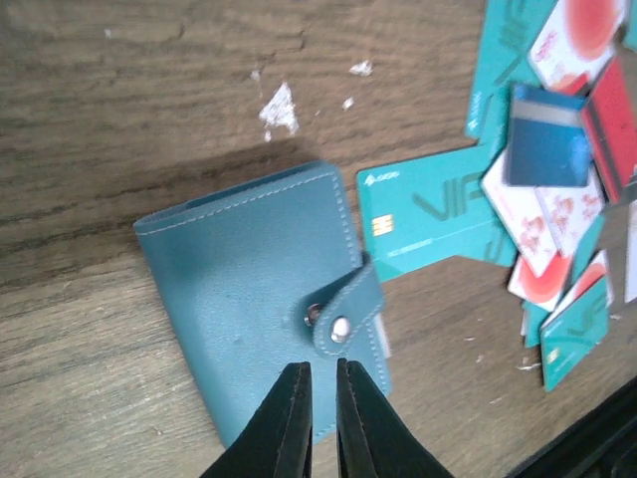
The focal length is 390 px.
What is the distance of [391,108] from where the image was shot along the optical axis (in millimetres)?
174

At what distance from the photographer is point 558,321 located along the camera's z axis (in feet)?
0.867

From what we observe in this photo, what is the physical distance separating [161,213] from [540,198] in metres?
0.211

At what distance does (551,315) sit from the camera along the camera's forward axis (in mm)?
260

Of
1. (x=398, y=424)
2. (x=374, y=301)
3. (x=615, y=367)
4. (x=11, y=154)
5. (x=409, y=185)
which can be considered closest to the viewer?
(x=398, y=424)

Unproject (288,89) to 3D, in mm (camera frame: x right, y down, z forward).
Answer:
(-13, -59, 150)

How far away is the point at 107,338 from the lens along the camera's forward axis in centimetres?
13.3

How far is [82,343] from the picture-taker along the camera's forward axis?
0.129 meters

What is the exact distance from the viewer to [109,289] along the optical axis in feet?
0.429

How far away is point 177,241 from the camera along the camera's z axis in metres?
0.122

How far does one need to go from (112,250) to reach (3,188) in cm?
3.4

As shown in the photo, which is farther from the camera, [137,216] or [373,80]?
[373,80]

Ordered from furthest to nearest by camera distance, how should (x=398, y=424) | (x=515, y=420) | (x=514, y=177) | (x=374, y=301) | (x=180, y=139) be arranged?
(x=515, y=420), (x=514, y=177), (x=374, y=301), (x=180, y=139), (x=398, y=424)

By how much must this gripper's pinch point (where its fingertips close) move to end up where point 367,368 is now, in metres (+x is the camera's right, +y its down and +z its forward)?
(0.019, 0.019, 0.070)

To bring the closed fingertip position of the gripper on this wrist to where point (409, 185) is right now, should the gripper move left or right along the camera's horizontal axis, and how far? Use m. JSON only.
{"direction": "right", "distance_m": 0.041}

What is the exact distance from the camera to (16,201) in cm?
11.4

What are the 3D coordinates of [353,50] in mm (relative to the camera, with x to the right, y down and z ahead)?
(13, -79, 161)

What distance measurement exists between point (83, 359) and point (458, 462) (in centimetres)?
22.3

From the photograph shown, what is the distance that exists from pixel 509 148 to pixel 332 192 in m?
0.122

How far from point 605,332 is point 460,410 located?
6.36 inches

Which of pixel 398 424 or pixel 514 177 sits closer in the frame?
pixel 398 424

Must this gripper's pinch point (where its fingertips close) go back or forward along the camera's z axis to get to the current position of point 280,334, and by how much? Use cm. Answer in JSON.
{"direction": "forward", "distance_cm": 4.7}

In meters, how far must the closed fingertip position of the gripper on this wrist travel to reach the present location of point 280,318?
0.049

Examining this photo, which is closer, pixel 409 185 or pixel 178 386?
pixel 178 386

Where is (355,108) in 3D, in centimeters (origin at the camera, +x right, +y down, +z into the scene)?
(1.4, -5.7, 16.5)

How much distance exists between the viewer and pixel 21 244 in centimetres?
11.7

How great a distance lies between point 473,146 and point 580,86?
0.098m
